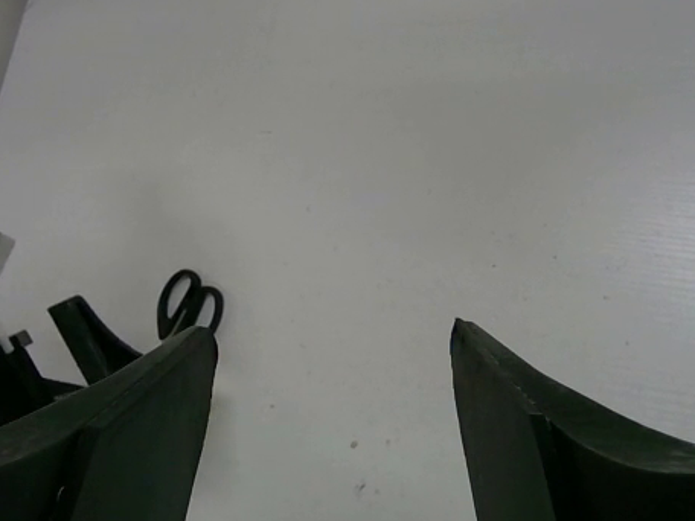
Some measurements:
Q: How far off is the surface at (368, 163) from the surface at (660, 46), in inches?
A: 7.9 in
Q: Depth estimate for the surface at (660, 46), please. [inches]
A: 14.1 in
Q: How far back from the lens is the surface at (237, 66), in inches?
A: 20.5 in
Q: How far from the camera would you say the surface at (32, 191) is, in inches?
A: 24.4 in
